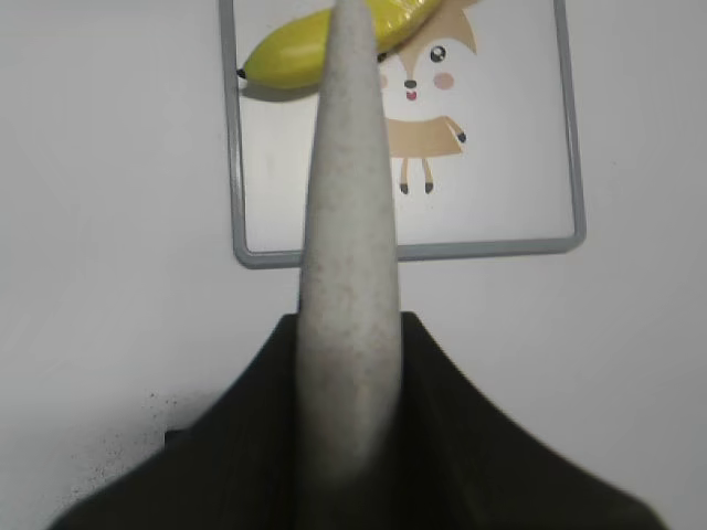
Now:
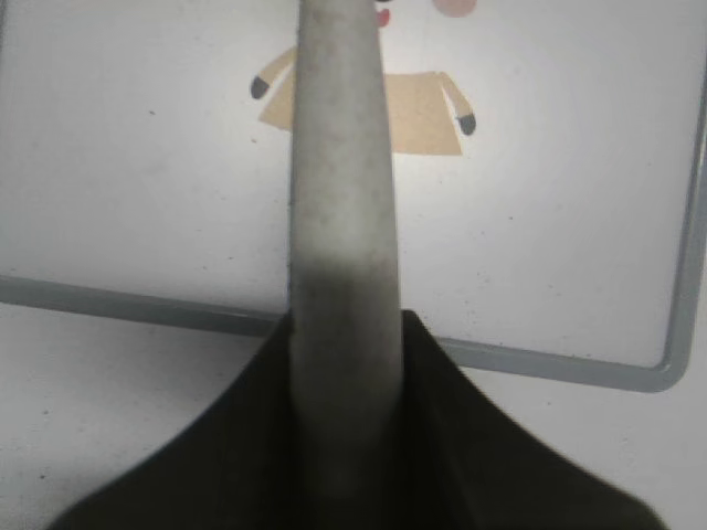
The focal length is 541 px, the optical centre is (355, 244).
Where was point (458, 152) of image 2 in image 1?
[460, 151]
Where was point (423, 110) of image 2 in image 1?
[440, 135]
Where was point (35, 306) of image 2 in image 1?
[270, 263]
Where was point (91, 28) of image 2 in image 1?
[278, 122]
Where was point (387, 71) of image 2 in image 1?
[418, 120]
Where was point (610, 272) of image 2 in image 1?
[540, 196]
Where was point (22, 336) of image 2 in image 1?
[263, 281]
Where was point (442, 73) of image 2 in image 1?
[446, 116]
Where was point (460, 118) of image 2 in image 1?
[458, 135]
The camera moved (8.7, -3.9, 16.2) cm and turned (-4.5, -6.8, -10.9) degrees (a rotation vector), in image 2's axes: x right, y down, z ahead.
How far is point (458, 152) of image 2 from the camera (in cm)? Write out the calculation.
Same point in image 1: (460, 151)
Lens distortion: small
Without the rotation = (460, 151) rotated by (4.5, 6.8, 10.9) degrees = (551, 132)
Parallax in x = 551 − 458 = 93 px
Pixels from centre = 551 − 355 = 196 px
Depth = (focal length × move right − pixels from centre × move ahead) / parallax = (541 × 8.7 − 196 × 16.2) / 93 = (4706.7 − 3175.2) / 93 = 1531.5 / 93 = 16.5 cm
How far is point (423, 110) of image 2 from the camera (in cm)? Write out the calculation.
Same point in image 1: (440, 135)
Lens distortion: small
Without the rotation = (440, 135) rotated by (4.5, 6.8, 10.9) degrees = (534, 112)
Parallax in x = 534 − 423 = 111 px
Pixels from centre = 534 − 355 = 179 px
Depth = (focal length × move right − pixels from centre × move ahead) / parallax = (541 × 8.7 − 179 × 16.2) / 111 = (4706.7 − 2899.8) / 111 = 1806.9 / 111 = 16.3 cm
